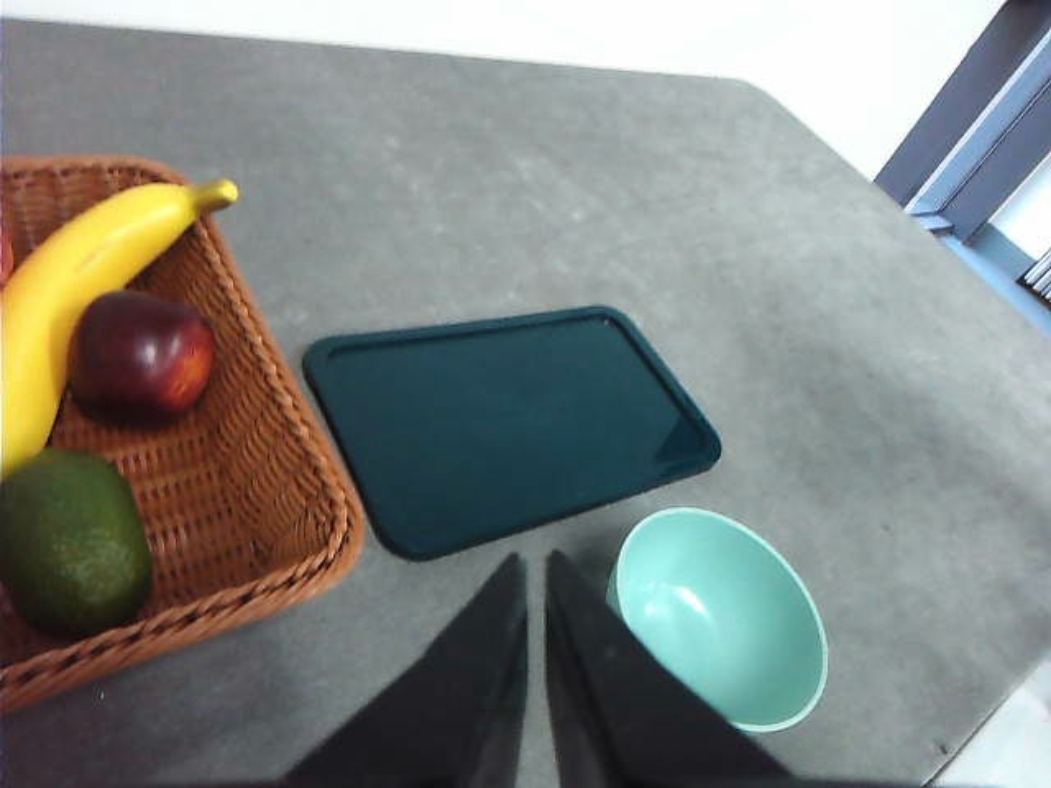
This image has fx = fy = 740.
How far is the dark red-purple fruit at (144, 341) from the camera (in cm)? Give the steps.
True size ≈ 6.3 cm
Edges: (132, 424), (152, 295)
Size in the image = √((152 - 132)² + (424 - 295)²) = 131 px
Distance = focal length × true size / size in the image = 740 × 6.3 / 131 = 35.6 cm
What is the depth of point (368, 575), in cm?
38.7
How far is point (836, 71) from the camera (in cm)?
126.9
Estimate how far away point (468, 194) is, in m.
0.662
